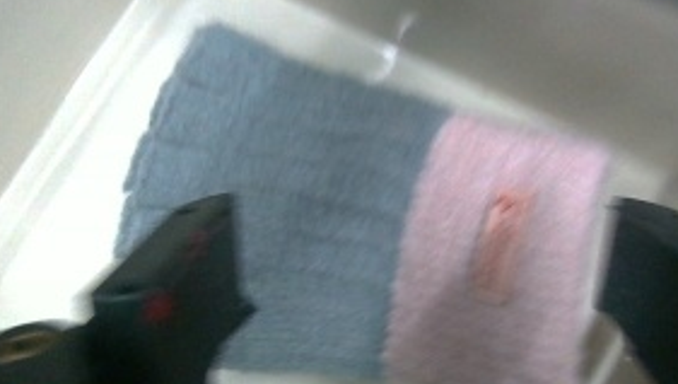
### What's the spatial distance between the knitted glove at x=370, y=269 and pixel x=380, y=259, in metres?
0.004 metres

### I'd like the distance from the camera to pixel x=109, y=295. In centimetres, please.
7.0 centimetres

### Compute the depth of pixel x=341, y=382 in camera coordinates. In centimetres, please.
17.7 centimetres

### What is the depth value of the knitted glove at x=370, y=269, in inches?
6.3 inches

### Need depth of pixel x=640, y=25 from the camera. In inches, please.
4.8 inches

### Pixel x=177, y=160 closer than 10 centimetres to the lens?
no

